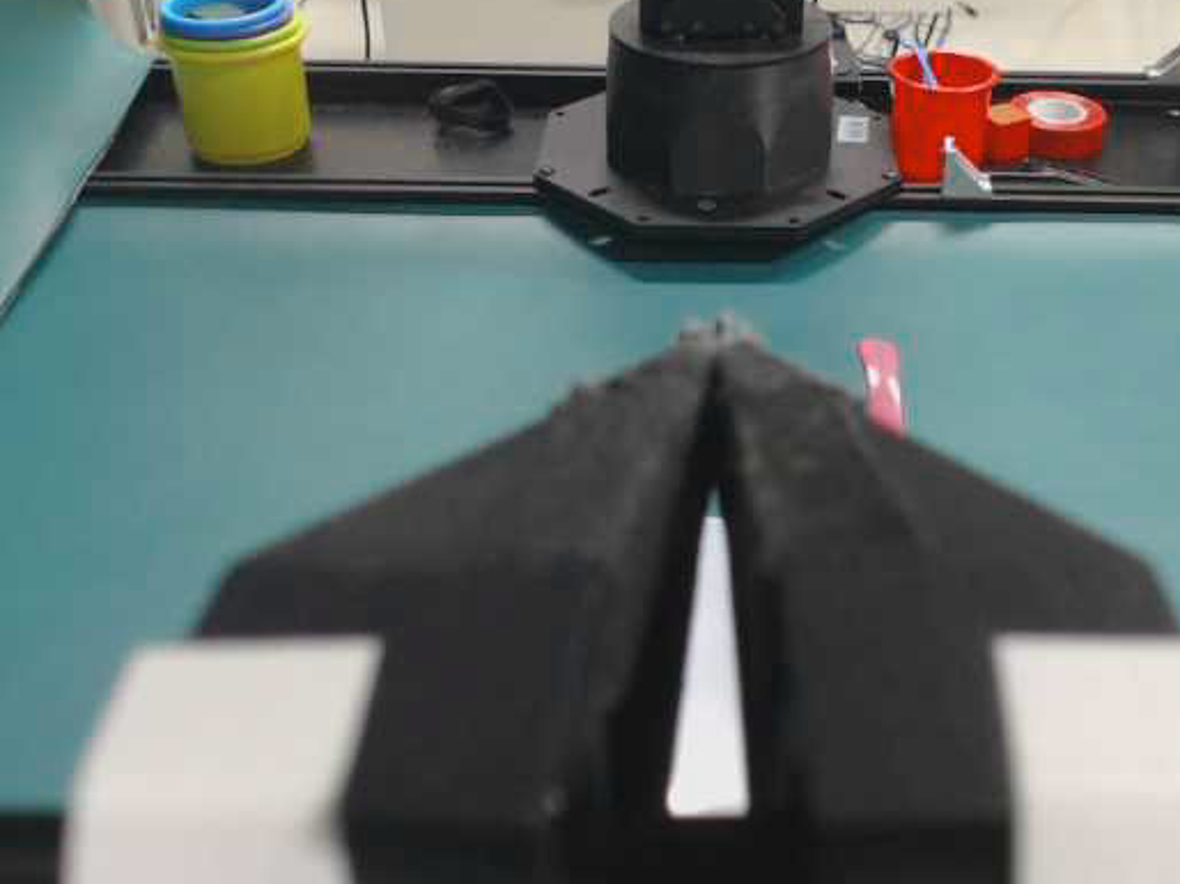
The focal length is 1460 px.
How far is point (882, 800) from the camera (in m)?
0.056
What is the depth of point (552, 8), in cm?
146.4
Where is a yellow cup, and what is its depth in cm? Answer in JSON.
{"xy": [233, 83], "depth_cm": 82.4}
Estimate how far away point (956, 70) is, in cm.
88.7
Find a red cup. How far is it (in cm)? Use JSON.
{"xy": [942, 106], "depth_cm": 83.8}
